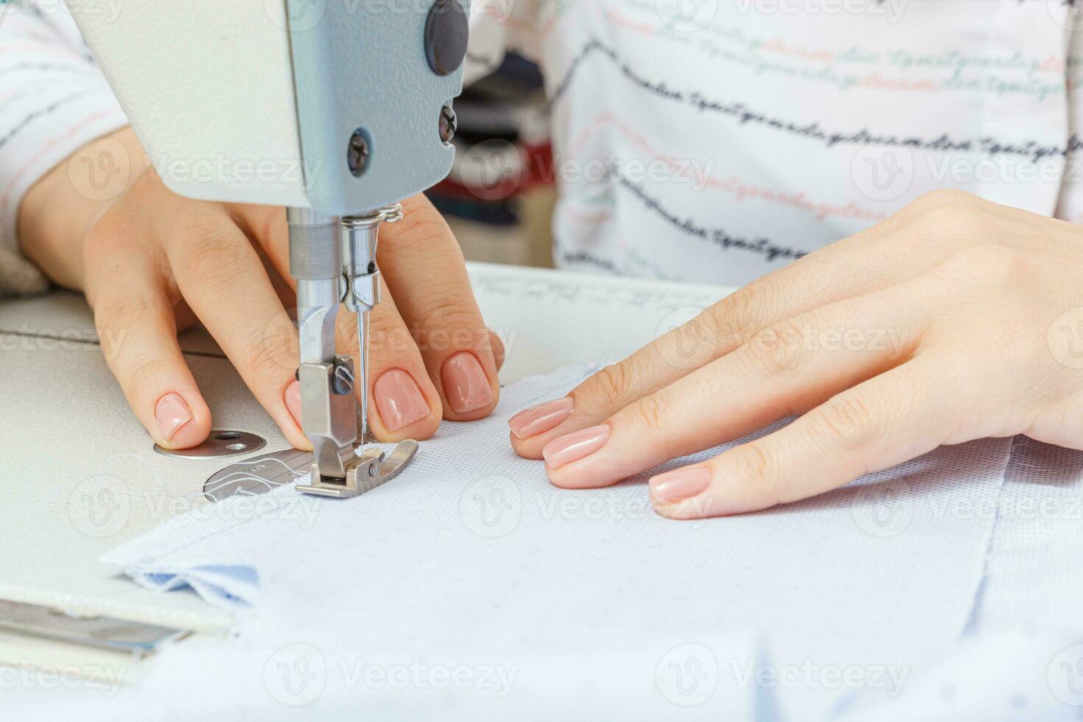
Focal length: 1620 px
Operator: Report the depth value at the sewing machine needle @ (363, 375).
Robot: approx. 36.9 cm
Operator: Distance of the presser foot @ (363, 472) from the lens?
Robot: approx. 36.2 cm
